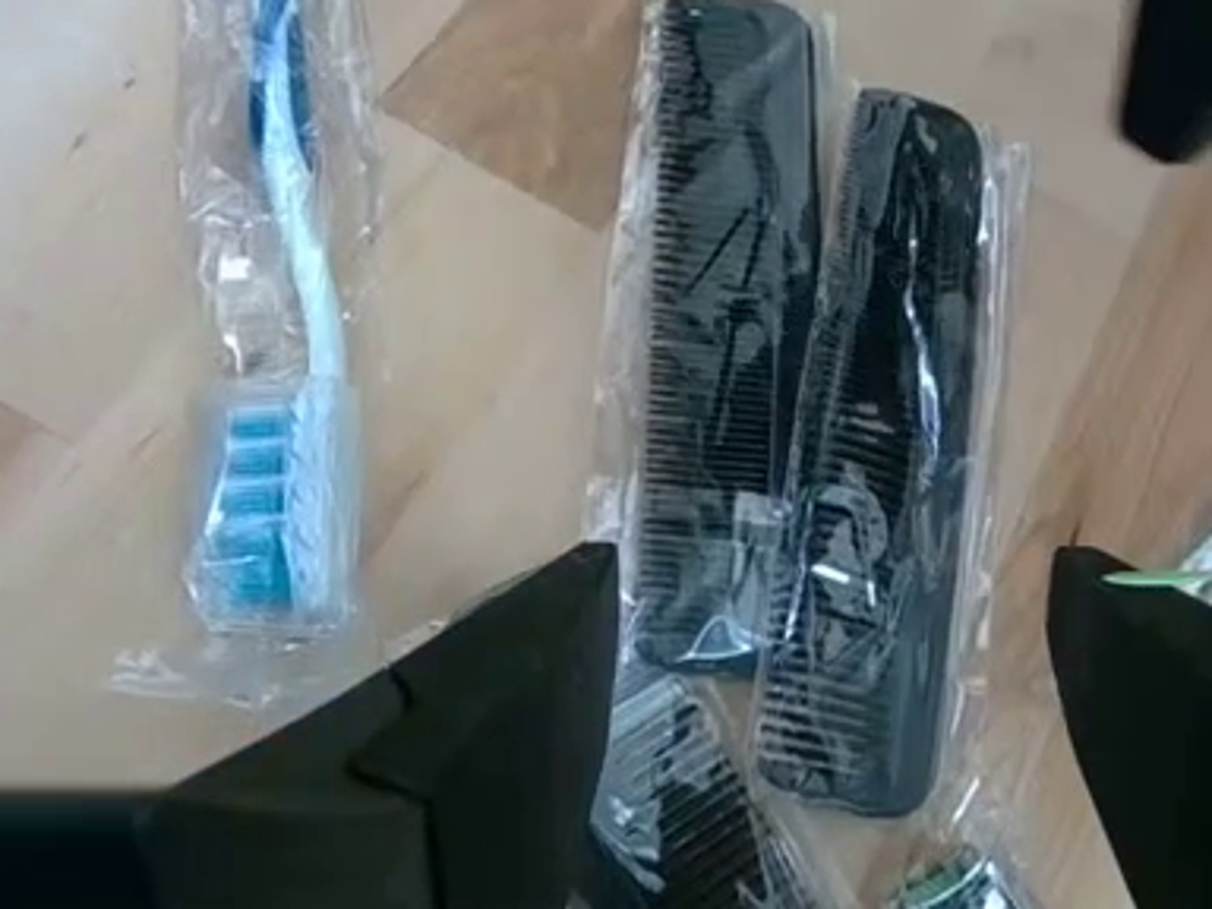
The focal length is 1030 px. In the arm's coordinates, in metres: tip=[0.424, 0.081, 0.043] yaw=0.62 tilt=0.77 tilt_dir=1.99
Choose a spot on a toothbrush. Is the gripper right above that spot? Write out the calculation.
Toothbrush: at (273, 566)
Spot straight below the gripper: (739, 661)
Error right in the picture ≈ -0.068 m
Error up in the picture ≈ 0.011 m
Picture right, in the arm's axes = (cos(yaw), sin(yaw)) = (cos(0.62), sin(0.62)) = (0.814, 0.581)
Picture up, in the arm's axes = (-sin(yaw), cos(yaw)) = (-0.581, 0.814)
Move = error right * picture right + error up * picture up = -0.068 * (0.814, 0.581) + 0.011 * (-0.581, 0.814) = (-0.062, -0.031) m
Goal = tip + move = (0.424, 0.081) + (-0.062, -0.031) = (0.362, 0.050) m
Distance to move = sqrt((-0.062)^2 + (-0.031)^2) = 0.069 m
Lined up (within 0.02 m)? 0.069 >= 0.02, so no
